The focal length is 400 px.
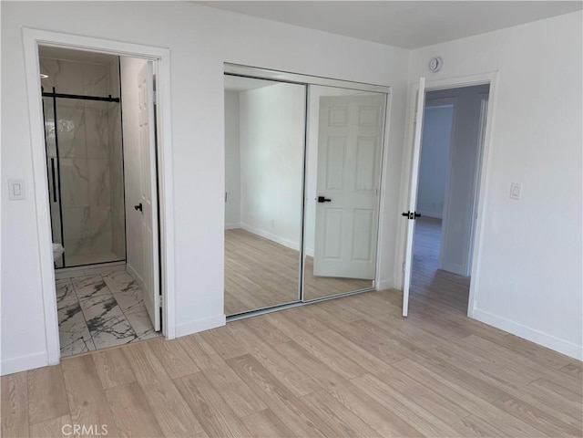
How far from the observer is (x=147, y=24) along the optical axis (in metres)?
2.67

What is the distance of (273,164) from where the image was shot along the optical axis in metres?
3.76

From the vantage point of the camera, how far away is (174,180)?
9.57 ft

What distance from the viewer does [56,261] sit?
4.54 m

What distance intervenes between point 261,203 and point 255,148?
1.65 feet

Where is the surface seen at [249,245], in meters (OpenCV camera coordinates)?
(-0.40, 0.25, 3.79)

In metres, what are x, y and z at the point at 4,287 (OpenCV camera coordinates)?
(-1.75, 0.42, 2.46)

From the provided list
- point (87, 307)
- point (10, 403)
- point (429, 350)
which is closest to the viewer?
point (10, 403)

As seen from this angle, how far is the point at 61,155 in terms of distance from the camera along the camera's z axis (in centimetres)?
504

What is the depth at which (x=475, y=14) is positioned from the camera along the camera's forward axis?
114 inches

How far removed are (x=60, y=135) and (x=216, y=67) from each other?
307 centimetres

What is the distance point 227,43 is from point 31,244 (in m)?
1.91

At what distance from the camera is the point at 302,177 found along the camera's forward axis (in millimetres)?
3736

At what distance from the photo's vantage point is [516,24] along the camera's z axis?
3088 mm

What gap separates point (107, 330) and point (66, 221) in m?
2.60

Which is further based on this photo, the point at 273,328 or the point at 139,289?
the point at 139,289

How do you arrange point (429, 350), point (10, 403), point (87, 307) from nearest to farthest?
point (10, 403)
point (429, 350)
point (87, 307)

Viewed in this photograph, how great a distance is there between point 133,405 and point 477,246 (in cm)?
293

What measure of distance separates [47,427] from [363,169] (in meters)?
3.22

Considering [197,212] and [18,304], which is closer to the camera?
[18,304]

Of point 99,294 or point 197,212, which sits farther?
point 99,294

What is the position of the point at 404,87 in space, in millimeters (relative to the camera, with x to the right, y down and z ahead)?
(1134, -1316, 4039)

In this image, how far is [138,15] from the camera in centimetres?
263
